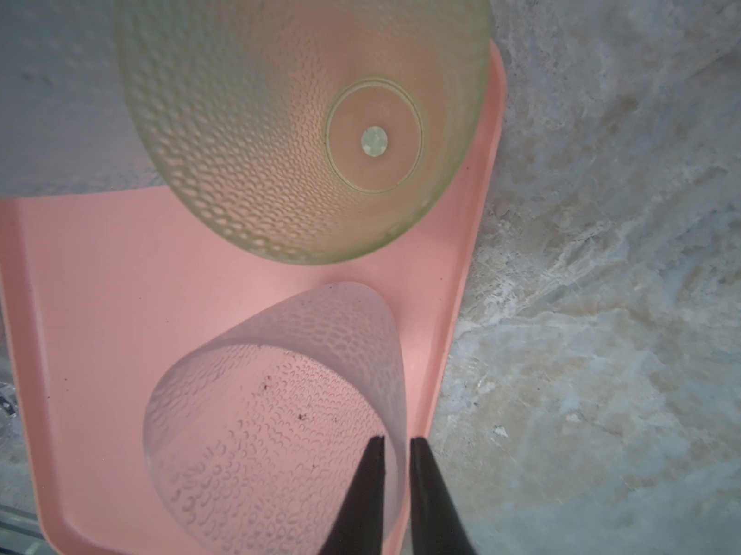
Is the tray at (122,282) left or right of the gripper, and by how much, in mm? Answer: Left by 167 mm.
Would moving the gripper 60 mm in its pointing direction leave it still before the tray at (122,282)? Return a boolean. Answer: True
